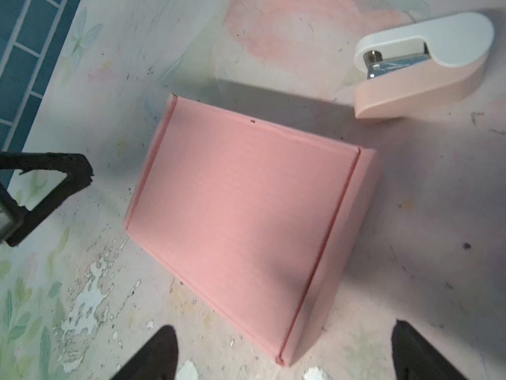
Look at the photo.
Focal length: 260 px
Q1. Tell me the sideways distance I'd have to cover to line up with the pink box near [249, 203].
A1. Left by 1.6 centimetres

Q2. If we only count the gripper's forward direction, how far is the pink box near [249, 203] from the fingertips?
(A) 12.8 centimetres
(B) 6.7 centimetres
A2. B

